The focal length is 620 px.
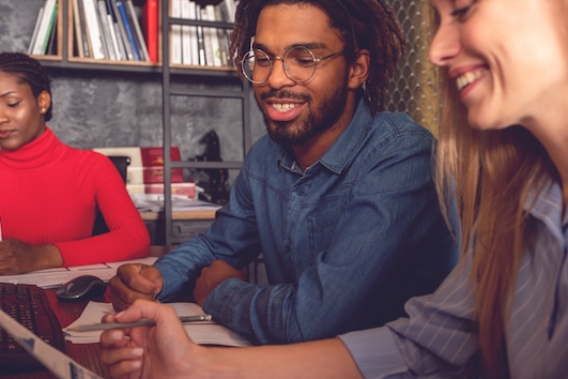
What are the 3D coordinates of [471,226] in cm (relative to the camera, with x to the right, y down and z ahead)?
(27, 5, 89)

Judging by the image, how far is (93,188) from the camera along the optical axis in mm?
2104

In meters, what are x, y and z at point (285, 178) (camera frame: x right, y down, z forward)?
(0.00, -0.03, 1.39)

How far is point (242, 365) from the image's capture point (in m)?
0.79

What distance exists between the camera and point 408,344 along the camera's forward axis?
87 centimetres

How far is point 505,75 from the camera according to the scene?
2.26 feet

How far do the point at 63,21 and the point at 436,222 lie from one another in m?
2.45

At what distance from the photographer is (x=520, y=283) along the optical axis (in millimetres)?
798

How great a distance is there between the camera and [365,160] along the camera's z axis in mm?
1189

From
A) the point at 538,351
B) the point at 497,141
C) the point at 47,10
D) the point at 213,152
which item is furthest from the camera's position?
the point at 213,152

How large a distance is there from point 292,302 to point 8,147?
4.87 feet

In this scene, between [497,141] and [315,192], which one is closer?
[497,141]

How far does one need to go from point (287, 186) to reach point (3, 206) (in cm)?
116

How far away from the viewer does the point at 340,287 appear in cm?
101

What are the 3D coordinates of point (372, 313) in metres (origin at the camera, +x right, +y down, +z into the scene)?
(0.15, 0.21, 1.06)

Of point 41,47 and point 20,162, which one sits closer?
point 20,162

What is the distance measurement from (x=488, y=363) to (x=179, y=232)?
87.9 inches

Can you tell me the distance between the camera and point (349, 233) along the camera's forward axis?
1.04m

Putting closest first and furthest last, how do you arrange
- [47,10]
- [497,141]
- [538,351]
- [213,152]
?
[538,351] < [497,141] < [47,10] < [213,152]

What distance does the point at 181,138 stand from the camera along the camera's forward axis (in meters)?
3.54

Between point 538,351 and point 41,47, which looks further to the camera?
point 41,47

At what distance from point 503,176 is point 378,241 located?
245 millimetres

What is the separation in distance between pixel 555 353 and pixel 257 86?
0.87 metres
